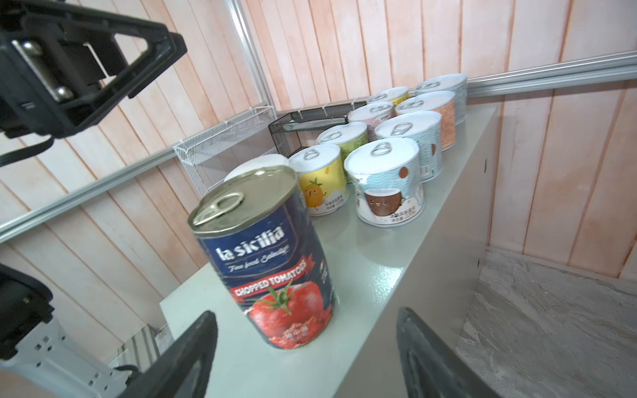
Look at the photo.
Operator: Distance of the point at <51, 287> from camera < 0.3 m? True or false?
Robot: False.
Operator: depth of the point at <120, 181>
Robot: ~0.627 m.
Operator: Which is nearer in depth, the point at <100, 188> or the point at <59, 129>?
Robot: The point at <59, 129>.
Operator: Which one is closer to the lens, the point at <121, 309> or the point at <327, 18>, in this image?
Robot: The point at <327, 18>.
